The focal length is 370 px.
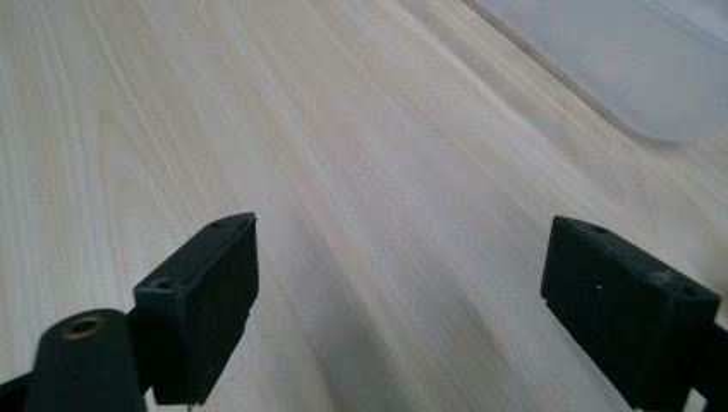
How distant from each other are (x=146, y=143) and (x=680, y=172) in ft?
0.745

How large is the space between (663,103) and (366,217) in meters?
0.120

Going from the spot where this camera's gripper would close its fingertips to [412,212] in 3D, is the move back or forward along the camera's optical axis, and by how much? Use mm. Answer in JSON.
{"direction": "forward", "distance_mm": 33}

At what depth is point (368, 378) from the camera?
118 millimetres

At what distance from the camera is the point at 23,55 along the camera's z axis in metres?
0.194

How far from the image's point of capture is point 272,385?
0.387 feet

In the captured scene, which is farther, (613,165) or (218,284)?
(613,165)

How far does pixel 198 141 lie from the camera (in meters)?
0.165

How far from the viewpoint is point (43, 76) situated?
0.187 meters

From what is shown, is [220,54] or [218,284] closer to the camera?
[218,284]

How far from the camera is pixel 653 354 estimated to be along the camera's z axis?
6.4cm

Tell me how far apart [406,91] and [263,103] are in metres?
0.067

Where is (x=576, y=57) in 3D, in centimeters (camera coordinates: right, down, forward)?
(9.2, -6.4, 16.0)

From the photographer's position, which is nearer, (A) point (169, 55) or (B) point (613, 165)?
(B) point (613, 165)

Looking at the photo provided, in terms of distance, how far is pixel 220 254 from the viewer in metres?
0.074

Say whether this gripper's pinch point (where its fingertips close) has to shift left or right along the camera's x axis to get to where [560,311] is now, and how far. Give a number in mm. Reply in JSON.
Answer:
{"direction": "right", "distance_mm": 38}

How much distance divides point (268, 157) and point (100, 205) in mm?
70

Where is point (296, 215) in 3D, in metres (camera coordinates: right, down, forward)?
(-0.026, 0.004, 0.146)

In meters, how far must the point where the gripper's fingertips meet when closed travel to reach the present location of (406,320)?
0.036

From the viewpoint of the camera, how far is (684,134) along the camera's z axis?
14.3 centimetres

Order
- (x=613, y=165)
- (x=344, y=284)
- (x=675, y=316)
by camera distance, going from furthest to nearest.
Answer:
(x=613, y=165) → (x=344, y=284) → (x=675, y=316)

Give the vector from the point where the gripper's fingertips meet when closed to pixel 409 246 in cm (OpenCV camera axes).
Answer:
(0.8, 0.8, 2.7)

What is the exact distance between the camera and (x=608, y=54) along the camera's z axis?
0.145 metres

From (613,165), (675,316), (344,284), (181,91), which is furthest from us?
(181,91)

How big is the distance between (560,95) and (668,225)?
0.071m

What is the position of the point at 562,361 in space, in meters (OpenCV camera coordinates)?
(0.064, 0.050, 0.120)
